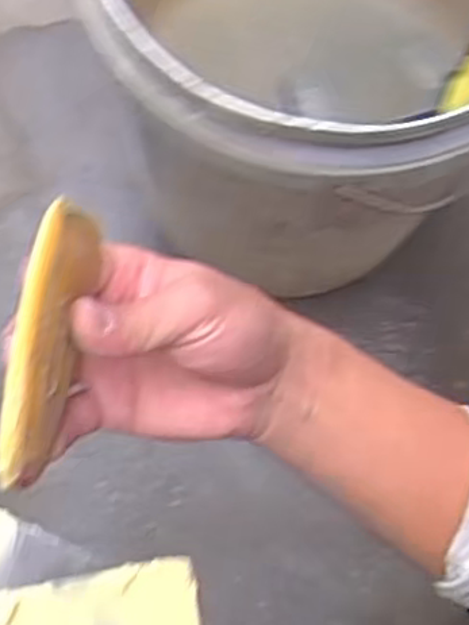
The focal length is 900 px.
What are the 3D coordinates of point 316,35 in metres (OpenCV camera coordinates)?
(0.074, -0.252, 0.849)

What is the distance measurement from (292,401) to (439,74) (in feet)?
1.543

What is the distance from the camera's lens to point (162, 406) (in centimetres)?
38.2

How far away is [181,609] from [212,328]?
0.112 metres

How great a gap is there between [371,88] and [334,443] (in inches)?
19.12

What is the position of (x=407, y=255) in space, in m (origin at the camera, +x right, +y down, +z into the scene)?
(0.157, -0.051, 0.847)

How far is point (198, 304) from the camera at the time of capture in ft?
1.134

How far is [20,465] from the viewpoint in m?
0.299

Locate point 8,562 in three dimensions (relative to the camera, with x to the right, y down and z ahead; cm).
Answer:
(-8.0, 8.9, 30.8)

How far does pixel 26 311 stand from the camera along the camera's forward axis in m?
0.298

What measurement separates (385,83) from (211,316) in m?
0.518

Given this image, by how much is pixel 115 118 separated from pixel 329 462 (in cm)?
52.6

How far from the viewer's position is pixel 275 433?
396 millimetres

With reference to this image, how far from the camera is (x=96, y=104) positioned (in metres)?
0.842

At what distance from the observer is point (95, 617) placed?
0.269 meters

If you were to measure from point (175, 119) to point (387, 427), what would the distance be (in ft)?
0.751

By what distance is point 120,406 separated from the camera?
0.379 m

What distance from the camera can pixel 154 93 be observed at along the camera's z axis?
1.721 feet
